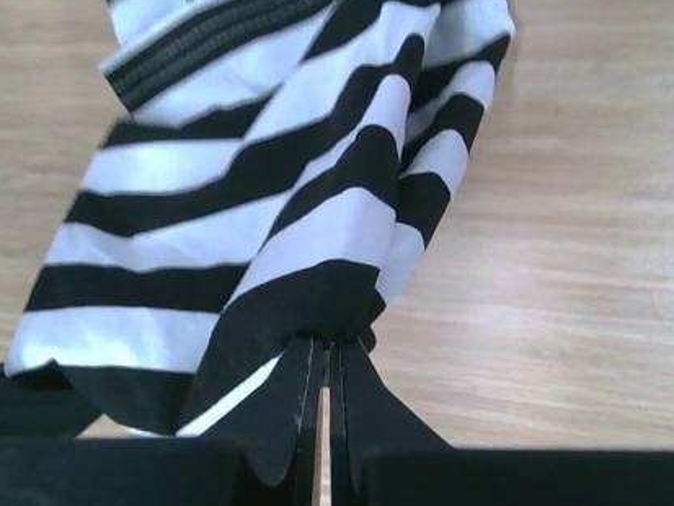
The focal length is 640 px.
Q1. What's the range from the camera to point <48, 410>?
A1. Roughly 19.6 cm.

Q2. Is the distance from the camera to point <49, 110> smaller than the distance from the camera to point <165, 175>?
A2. no

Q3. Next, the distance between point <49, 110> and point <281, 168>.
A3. Around 16.3 cm.

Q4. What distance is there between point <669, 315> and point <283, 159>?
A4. Looks like 16.0 cm.

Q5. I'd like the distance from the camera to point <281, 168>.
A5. Roughly 21.5 cm.

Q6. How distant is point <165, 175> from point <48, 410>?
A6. It comes to 9.6 cm.

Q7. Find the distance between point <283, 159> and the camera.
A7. It's 21.6 cm away.

